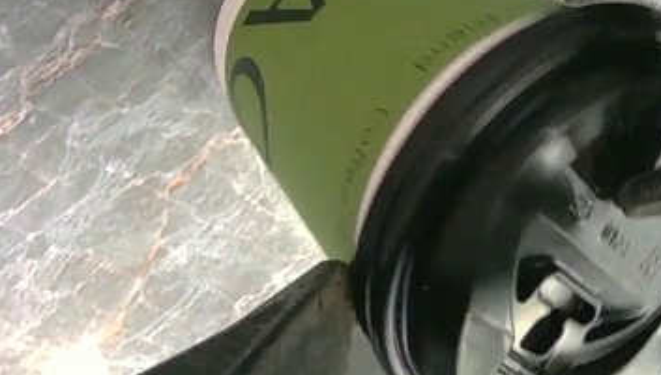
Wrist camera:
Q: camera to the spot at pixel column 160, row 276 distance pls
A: 0.248 metres
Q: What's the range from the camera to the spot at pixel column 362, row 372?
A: 0.322 metres
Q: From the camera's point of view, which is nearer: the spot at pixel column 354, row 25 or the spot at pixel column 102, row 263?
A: the spot at pixel column 354, row 25
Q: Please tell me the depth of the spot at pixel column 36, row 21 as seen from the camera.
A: 0.196 metres
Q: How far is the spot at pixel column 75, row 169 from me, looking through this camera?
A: 0.218 metres
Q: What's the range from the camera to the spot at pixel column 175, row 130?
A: 0.227 metres
